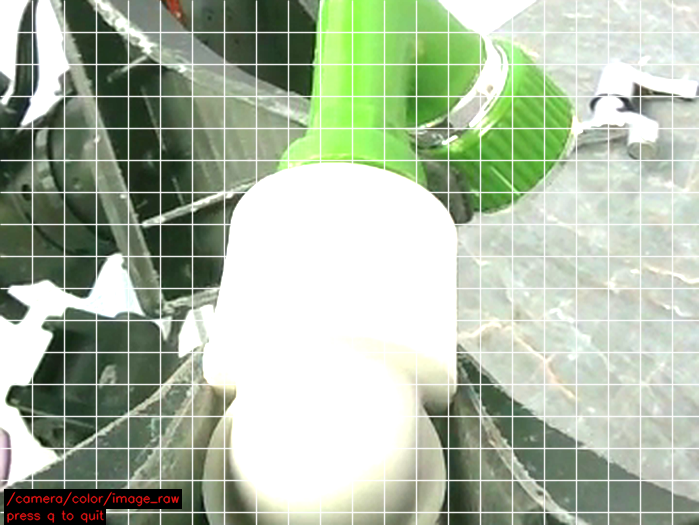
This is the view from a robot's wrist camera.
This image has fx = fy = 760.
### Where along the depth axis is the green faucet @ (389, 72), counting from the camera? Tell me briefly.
Roughly 0.141 meters.

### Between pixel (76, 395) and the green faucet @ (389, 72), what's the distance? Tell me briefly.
Looks like 0.334 meters.

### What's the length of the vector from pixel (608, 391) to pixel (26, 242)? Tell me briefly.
They're about 0.310 meters apart.

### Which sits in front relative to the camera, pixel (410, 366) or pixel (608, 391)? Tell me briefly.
The closer one is pixel (410, 366).

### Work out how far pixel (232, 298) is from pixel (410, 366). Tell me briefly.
That's roughly 0.028 meters.

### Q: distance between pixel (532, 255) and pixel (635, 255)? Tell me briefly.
It comes to 0.066 meters.

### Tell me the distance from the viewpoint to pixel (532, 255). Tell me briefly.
The depth is 0.502 meters.

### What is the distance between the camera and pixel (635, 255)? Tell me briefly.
It's 0.463 meters away.

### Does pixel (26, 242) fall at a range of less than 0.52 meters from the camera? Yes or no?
yes

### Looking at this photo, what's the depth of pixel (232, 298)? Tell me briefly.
Approximately 0.113 meters.

